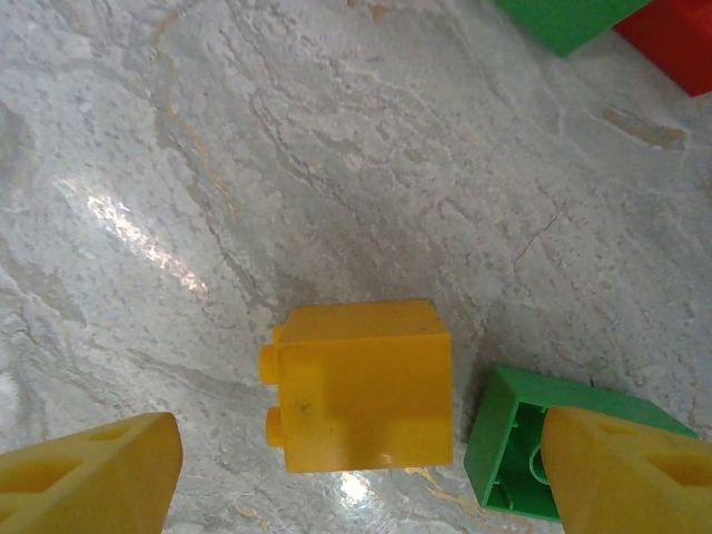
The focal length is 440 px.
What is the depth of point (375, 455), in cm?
9.9
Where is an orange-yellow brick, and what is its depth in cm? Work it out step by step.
Position in the image: (362, 372)
Edges: (278, 390), (450, 381)
Size in the image = sqrt((450 - 278)^2 + (390 - 381)^2) = 172 px
Real size ≈ 3.8 cm
Depth = focal length * real size / size in the image = 440 * 3.8 / 172 = 9.7 cm
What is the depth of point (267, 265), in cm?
12.3
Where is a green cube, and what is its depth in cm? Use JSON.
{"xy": [510, 412], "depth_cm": 10.9}
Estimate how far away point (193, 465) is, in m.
0.13
